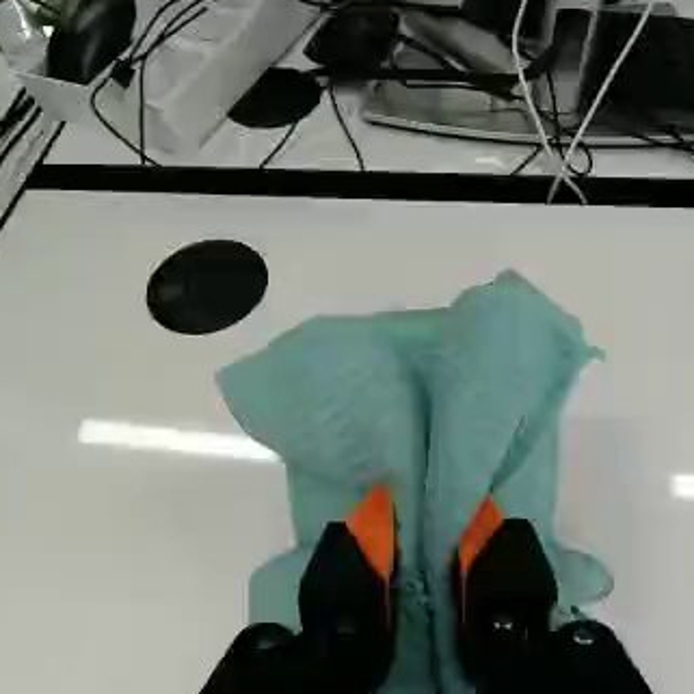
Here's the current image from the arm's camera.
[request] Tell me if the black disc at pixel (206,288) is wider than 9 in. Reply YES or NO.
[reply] NO
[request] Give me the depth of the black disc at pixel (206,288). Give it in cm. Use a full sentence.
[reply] The depth of the black disc at pixel (206,288) is 37.9 cm.
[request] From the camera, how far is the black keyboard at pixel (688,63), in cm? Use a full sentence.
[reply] The black keyboard at pixel (688,63) has a depth from the camera of 43.2 cm.
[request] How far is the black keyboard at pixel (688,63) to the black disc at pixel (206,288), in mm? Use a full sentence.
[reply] The segment joining the black keyboard at pixel (688,63) and the black disc at pixel (206,288) has a length of 438 mm.
